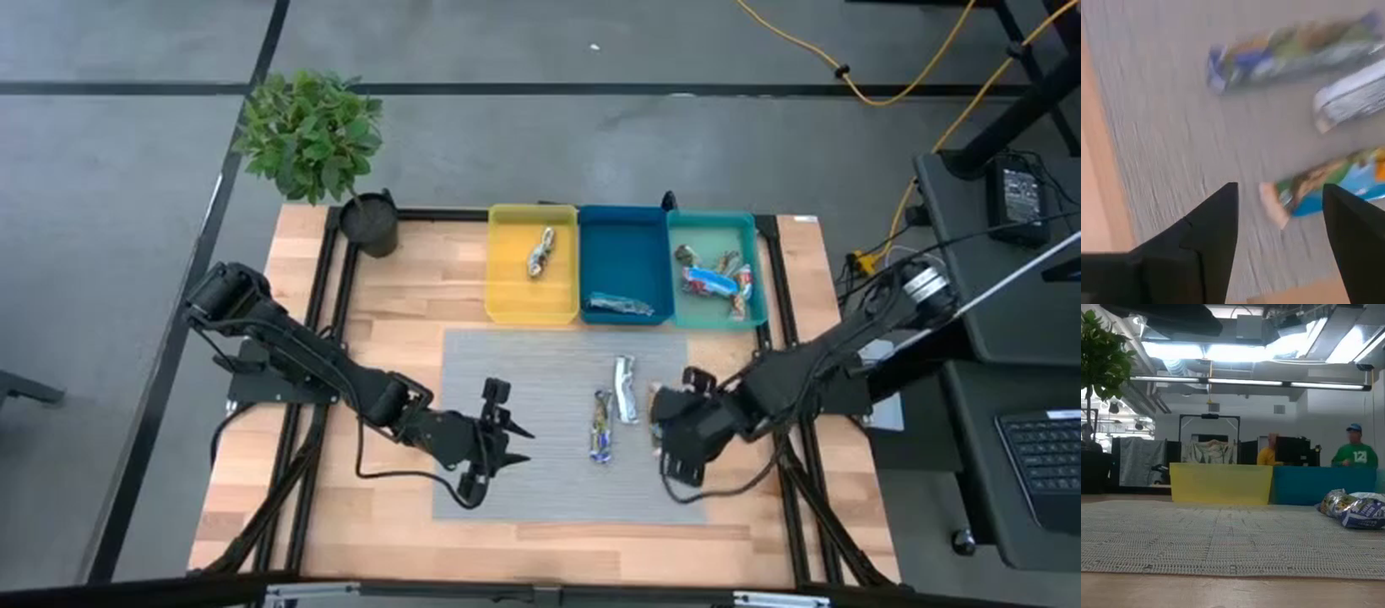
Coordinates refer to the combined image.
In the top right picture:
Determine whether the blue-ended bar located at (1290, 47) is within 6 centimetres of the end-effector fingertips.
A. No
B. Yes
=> A
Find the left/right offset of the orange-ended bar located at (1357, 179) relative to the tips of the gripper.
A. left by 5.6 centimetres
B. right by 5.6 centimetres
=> B
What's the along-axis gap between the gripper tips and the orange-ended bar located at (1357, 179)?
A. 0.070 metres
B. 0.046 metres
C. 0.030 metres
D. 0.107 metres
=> A
